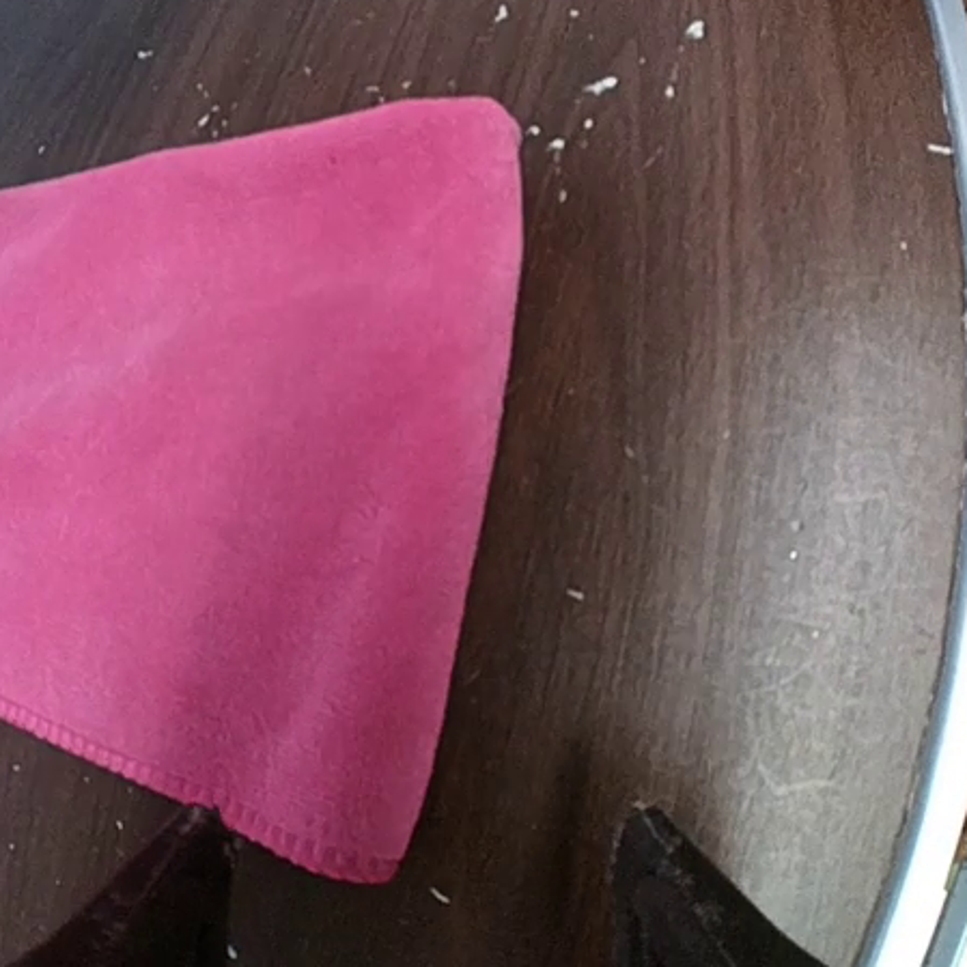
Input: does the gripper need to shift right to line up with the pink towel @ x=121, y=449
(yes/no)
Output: no
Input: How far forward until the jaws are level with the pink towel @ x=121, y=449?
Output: 0.078 metres
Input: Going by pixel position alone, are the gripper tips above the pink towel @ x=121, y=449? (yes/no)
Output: no
